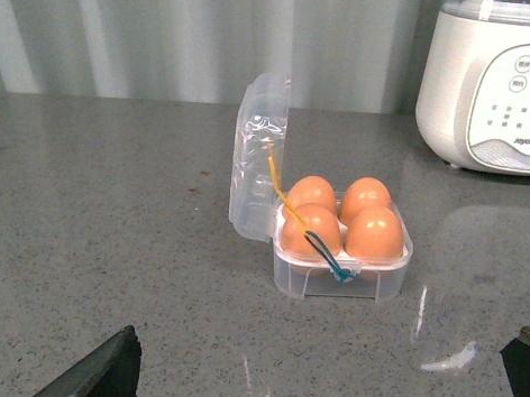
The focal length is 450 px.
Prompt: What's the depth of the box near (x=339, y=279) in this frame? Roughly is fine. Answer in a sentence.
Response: Looking through the camera, the box near (x=339, y=279) is about 311 mm away.

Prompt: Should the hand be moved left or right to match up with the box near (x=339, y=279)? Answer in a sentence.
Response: To line up with the box near (x=339, y=279), the gripper must shift right.

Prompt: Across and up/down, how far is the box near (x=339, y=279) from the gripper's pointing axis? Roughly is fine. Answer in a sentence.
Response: To line the gripper up with the box near (x=339, y=279) in its own frame, it should move 31 mm to the right and 104 mm down.

